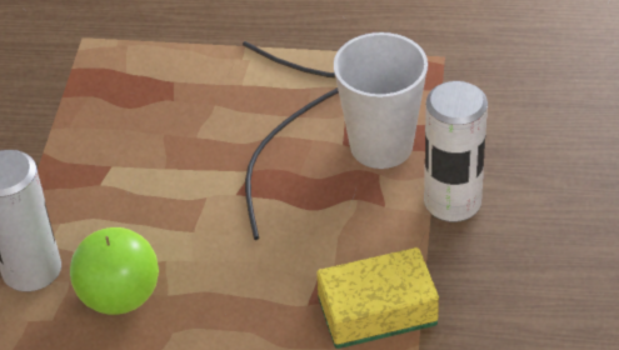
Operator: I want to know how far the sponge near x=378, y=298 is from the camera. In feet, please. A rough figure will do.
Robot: 4
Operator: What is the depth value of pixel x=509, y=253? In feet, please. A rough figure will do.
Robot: 4
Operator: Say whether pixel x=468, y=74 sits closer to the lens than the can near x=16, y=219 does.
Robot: no
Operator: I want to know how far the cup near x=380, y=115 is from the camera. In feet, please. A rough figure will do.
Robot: 4
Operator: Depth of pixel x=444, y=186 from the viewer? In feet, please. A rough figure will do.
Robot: 4
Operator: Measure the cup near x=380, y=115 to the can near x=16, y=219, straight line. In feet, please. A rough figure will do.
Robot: 1
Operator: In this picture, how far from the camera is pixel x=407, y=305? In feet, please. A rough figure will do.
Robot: 4
